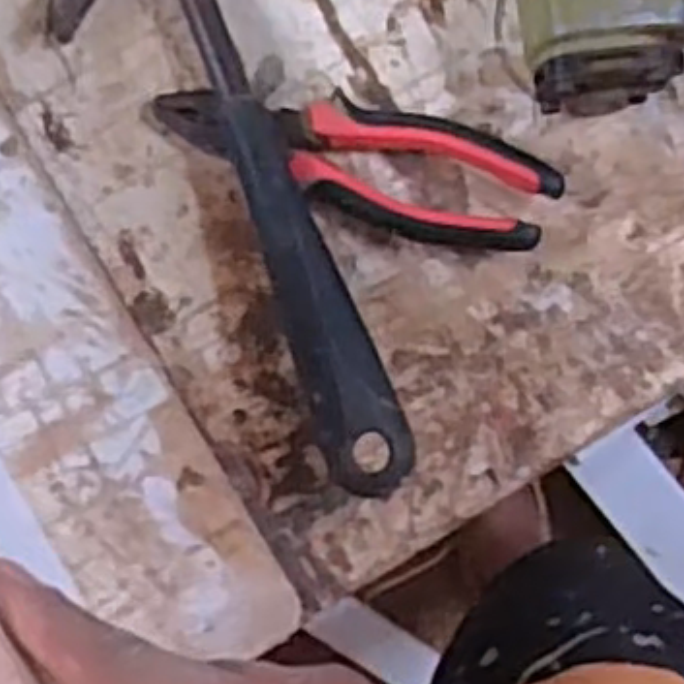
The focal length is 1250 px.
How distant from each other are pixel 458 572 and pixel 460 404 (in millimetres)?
734

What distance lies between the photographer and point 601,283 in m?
0.512

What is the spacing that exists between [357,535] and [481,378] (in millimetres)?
81

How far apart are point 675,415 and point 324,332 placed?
852 mm

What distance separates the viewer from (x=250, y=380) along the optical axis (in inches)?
20.34

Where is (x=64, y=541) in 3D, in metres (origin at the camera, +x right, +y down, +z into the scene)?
(-0.109, 0.079, 0.517)

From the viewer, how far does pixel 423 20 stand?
511 mm

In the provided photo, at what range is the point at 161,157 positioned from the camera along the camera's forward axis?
51.6 cm

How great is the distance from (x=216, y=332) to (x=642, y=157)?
0.190 meters

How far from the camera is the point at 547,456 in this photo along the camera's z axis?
1.677ft

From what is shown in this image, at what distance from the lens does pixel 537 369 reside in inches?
20.13

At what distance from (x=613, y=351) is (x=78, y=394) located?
217 mm

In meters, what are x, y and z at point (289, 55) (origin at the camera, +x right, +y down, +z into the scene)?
(-0.021, -0.118, 0.514)

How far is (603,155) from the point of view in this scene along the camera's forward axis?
0.509 meters

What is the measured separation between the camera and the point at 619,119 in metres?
0.509

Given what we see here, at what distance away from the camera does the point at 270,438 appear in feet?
1.696

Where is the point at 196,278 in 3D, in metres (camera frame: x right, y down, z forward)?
(-0.059, -0.026, 0.517)

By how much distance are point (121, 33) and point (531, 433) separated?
23.4 centimetres
